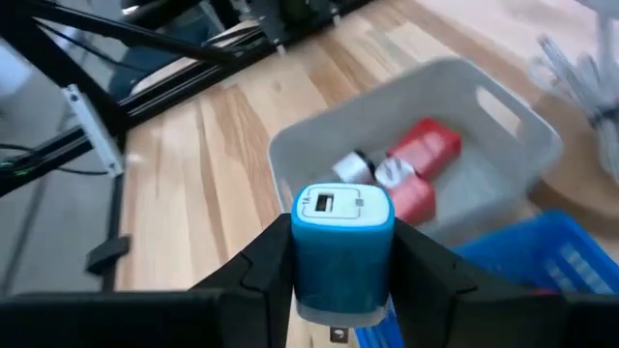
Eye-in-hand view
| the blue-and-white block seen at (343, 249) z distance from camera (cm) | 8.4 |
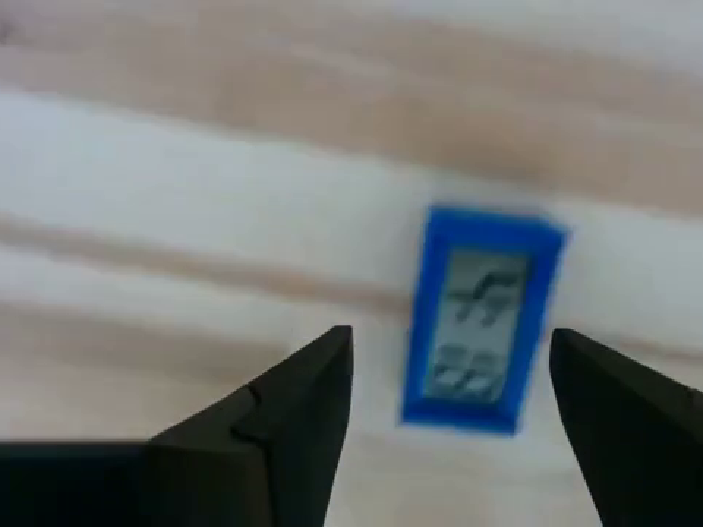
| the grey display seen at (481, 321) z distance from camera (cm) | 12.7 |
